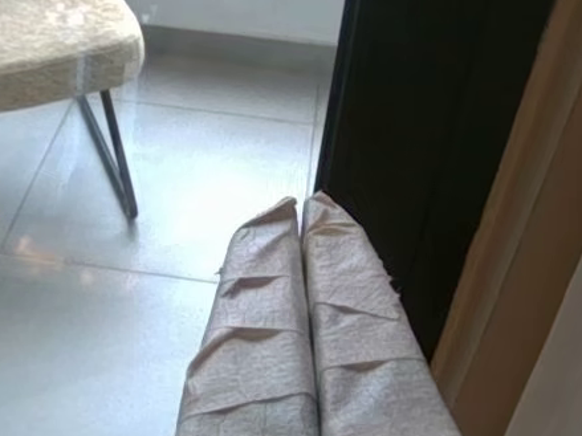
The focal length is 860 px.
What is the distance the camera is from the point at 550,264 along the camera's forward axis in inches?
21.19

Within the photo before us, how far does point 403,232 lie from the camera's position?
664 mm

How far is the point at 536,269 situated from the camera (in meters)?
0.545

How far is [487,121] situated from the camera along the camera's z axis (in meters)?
0.595

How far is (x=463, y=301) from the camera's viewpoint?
68.2cm
